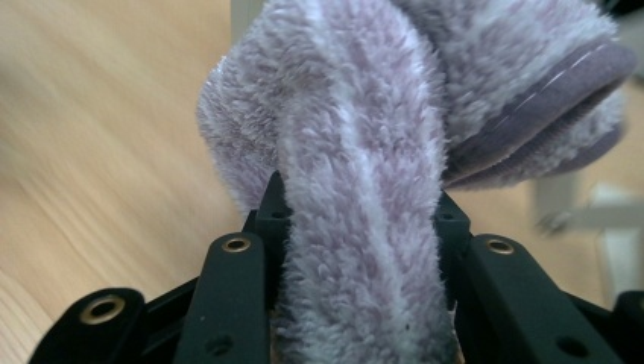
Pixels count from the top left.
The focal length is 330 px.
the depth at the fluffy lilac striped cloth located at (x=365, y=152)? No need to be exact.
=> roughly 3 inches
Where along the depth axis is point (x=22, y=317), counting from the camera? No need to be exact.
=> roughly 5 inches
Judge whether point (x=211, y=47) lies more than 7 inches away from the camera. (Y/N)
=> Y
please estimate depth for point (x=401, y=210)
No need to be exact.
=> roughly 3 inches
